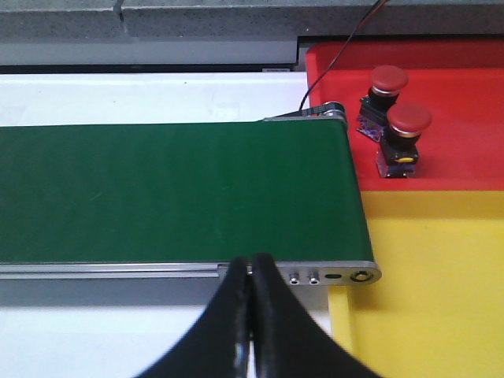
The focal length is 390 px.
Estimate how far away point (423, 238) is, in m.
0.355
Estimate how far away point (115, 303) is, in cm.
33.1
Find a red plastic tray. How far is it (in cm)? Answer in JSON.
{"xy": [455, 74], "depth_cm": 51.5}
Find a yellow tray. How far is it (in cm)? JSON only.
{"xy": [429, 320], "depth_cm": 30.6}
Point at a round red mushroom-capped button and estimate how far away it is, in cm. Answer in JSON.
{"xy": [387, 78], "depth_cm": 39.2}
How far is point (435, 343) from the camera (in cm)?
29.5
